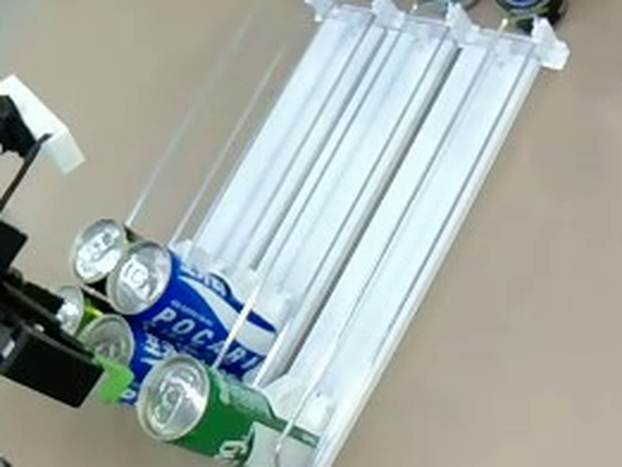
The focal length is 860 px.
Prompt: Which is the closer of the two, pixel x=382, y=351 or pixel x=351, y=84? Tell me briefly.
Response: Pixel x=382, y=351.

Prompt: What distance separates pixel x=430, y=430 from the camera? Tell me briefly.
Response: Somewhere near 55.6cm.

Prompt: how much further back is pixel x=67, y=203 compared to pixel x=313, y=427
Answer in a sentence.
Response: Depth difference is 25.9cm.

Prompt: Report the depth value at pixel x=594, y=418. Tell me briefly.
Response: 50.5cm, roughly.

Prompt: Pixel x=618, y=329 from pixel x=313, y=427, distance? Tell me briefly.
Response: Around 21.5cm.

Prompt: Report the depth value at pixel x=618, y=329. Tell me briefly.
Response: 52.0cm.

